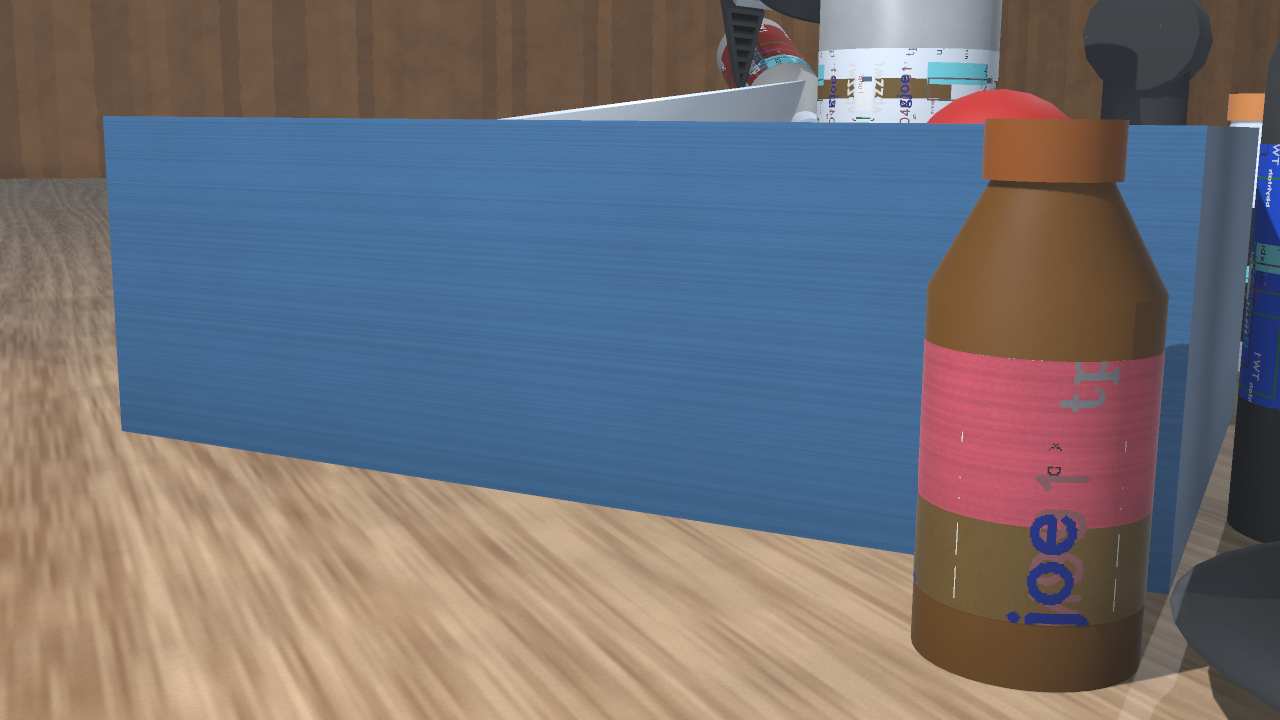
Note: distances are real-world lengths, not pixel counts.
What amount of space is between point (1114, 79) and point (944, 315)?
0.73m

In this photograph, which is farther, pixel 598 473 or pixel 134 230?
pixel 134 230

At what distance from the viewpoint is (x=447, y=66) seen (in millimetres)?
2961

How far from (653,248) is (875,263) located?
6.9cm

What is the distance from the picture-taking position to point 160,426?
1.660ft

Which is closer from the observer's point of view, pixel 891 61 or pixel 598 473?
pixel 598 473

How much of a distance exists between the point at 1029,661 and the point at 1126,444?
0.05m

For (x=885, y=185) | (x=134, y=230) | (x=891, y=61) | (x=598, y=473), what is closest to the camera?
(x=885, y=185)

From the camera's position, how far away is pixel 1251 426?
39.3 centimetres

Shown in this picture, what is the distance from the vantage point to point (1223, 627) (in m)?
0.28

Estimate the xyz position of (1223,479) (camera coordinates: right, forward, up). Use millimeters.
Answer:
(202, 460, -41)

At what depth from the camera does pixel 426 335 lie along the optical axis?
44.2 centimetres

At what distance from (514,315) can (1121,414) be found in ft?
0.68

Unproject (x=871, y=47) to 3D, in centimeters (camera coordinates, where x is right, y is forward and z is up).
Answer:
(10.9, 62.5, 14.7)

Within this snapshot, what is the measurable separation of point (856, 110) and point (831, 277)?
281 millimetres

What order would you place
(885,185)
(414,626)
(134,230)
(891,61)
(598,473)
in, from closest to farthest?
(414,626) < (885,185) < (598,473) < (134,230) < (891,61)

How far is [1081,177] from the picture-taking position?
0.28 meters

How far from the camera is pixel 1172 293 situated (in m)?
0.33

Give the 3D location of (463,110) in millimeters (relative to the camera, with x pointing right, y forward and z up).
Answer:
(-397, 2993, 561)

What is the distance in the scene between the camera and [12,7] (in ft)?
8.48

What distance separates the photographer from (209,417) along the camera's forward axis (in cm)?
49.4

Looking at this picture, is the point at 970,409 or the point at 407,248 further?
the point at 407,248

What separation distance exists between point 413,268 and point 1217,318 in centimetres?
25.9
